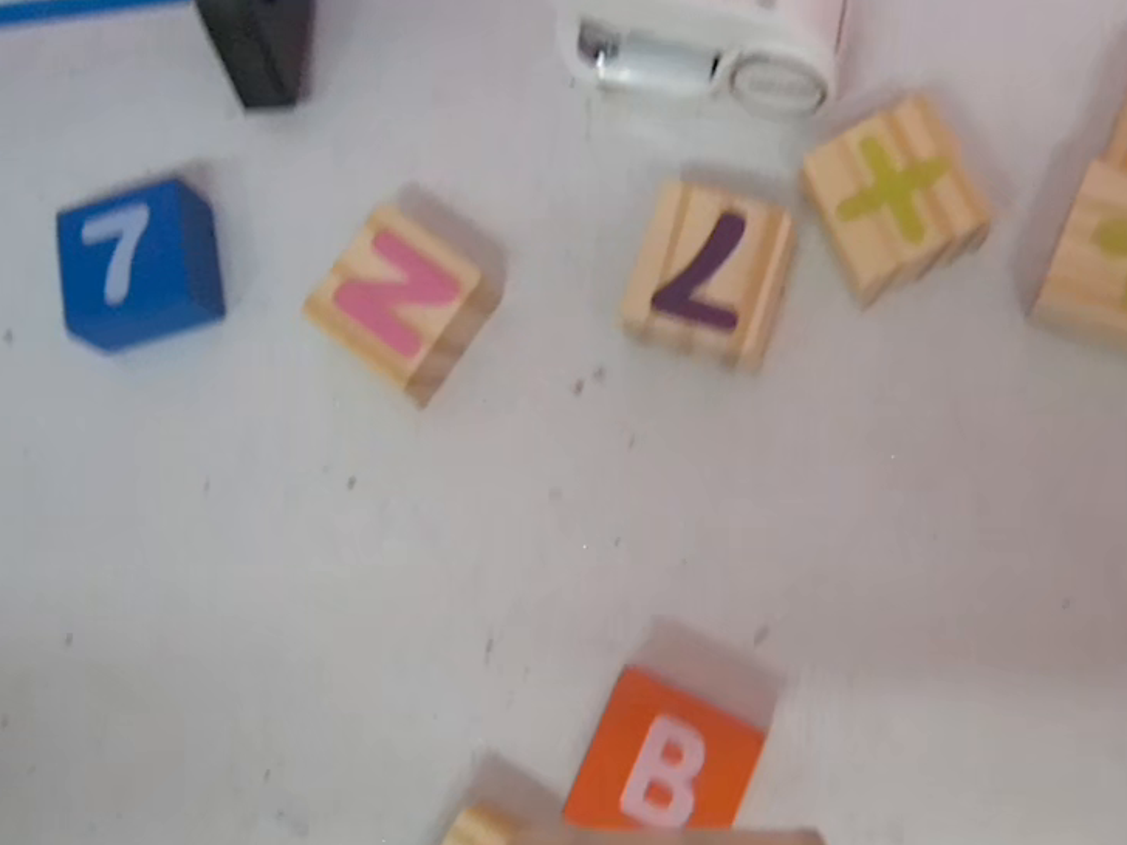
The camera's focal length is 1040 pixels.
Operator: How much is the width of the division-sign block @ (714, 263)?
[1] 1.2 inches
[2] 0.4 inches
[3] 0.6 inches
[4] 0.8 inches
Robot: [1] 1.2 inches
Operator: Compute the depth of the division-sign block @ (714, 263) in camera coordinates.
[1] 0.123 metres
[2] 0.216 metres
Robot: [2] 0.216 metres
